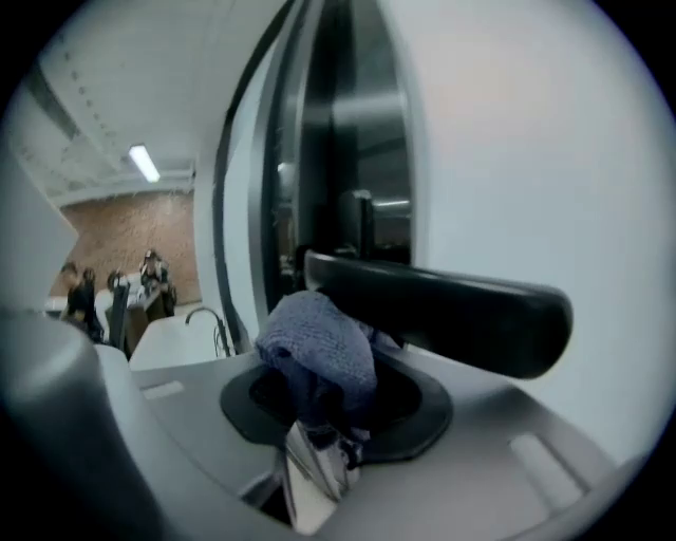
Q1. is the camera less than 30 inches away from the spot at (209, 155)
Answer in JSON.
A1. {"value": false}

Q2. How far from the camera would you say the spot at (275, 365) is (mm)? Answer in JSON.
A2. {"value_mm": 68}

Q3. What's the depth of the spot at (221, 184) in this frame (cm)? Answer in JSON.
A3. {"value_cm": 125.8}

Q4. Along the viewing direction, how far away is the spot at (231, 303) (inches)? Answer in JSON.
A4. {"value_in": 55.8}

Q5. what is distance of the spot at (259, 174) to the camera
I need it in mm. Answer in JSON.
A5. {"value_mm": 151}

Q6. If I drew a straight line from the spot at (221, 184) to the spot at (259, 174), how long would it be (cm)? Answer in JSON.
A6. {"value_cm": 166.9}

